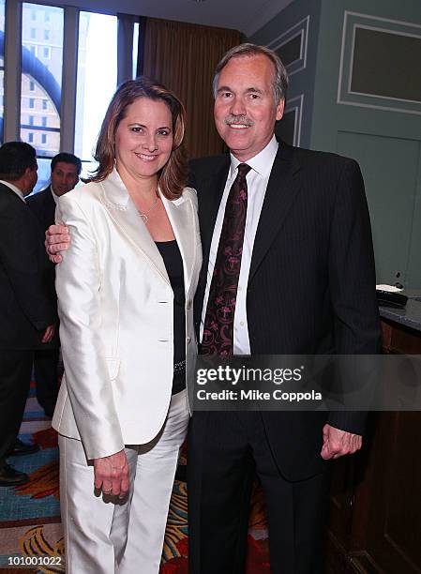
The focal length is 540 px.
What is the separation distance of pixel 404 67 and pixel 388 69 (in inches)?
5.8

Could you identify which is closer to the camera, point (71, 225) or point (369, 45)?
point (71, 225)

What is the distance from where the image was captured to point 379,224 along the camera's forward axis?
4.91 metres

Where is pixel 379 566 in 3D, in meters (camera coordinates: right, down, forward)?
(0.61, 1.00, 1.95)

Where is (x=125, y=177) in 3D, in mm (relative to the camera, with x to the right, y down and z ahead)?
(-260, -333, 1656)

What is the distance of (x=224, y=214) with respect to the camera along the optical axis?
1.72 meters

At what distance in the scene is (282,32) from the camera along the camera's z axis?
16.7 feet

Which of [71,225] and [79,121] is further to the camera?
[79,121]

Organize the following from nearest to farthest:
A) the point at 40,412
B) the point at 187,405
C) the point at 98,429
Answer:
the point at 98,429
the point at 187,405
the point at 40,412

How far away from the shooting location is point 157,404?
154 centimetres

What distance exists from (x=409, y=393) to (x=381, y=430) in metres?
0.21

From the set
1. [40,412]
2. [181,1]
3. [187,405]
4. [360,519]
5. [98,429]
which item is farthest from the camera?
[181,1]

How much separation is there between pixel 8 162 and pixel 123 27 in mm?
3734

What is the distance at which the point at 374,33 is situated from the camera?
179 inches

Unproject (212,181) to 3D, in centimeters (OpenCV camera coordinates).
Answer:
(1, -36, 185)

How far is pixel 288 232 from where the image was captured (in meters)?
1.57

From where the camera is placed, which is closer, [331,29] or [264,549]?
[264,549]

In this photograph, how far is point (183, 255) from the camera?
1617 millimetres

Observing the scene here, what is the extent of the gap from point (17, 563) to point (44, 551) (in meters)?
0.12

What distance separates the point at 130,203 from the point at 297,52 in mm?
3835

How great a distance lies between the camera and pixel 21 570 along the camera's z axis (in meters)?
2.17

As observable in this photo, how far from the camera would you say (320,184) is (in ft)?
5.14

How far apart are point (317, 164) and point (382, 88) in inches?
139
